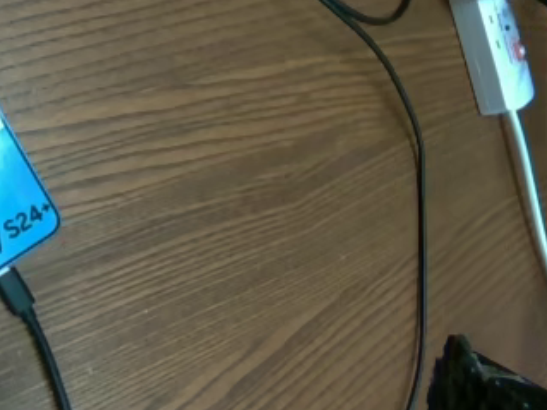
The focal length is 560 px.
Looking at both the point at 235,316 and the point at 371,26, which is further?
the point at 371,26

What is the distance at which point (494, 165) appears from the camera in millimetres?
545

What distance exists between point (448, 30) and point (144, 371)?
1.290ft

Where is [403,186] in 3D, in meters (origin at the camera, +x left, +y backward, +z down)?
(-0.099, -0.457, -0.015)

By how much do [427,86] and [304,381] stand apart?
264 mm

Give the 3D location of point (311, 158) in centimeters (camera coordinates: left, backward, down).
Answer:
(-2.4, -39.3, -3.2)

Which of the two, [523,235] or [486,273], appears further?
[523,235]

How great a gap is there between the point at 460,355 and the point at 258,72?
29.5cm

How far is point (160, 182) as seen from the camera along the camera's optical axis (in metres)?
0.314

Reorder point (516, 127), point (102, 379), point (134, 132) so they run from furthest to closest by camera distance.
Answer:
point (516, 127) > point (134, 132) > point (102, 379)

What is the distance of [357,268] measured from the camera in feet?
1.368

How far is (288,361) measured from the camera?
36.8 centimetres

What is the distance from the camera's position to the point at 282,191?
1.228 ft

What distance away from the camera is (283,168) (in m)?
0.376

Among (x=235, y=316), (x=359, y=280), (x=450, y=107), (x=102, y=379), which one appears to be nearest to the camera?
(x=102, y=379)

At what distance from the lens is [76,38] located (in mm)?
283

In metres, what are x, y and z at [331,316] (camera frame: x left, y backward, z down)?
(-0.038, -0.397, 0.075)

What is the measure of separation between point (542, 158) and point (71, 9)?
49.5 centimetres

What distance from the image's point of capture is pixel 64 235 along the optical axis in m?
0.274

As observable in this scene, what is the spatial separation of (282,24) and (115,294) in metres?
0.215

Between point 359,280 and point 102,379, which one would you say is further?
point 359,280

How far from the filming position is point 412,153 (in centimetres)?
46.7

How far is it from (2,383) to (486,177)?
17.24 inches
